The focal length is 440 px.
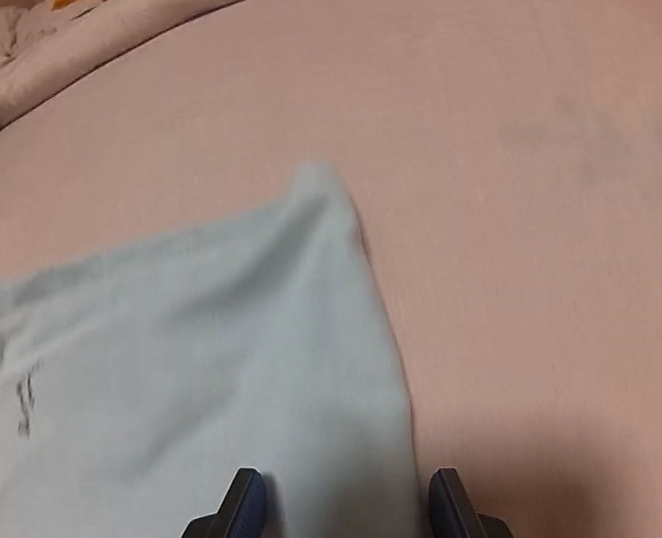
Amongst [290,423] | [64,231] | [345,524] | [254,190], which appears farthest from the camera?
[64,231]

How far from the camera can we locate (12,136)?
1.604 ft

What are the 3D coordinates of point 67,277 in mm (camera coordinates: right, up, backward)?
(-129, 2, -191)

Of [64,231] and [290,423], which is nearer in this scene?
[290,423]

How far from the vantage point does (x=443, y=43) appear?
0.283 meters

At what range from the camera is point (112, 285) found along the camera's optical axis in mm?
181

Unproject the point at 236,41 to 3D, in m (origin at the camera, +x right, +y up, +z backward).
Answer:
(-0.093, 0.227, -0.389)

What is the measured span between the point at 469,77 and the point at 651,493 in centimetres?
23.7

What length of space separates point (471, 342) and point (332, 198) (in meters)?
0.072

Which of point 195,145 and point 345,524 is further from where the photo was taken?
point 195,145

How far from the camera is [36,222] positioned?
28.5cm

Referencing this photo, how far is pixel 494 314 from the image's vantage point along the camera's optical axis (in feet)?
0.471

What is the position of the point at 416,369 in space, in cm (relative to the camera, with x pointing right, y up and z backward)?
(2.7, -3.2, -13.8)

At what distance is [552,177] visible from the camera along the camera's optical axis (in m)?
0.178

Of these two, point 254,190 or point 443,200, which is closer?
point 443,200

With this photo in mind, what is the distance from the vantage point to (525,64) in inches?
9.68

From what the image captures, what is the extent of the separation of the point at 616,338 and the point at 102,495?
0.610 feet

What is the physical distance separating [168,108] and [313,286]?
0.849 ft

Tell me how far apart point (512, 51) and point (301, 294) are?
0.774 feet

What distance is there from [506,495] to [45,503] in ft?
0.540

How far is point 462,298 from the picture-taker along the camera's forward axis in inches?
5.92

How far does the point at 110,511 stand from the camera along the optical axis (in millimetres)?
122

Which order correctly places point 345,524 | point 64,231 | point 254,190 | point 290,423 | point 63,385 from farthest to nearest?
point 64,231 → point 254,190 → point 63,385 → point 290,423 → point 345,524
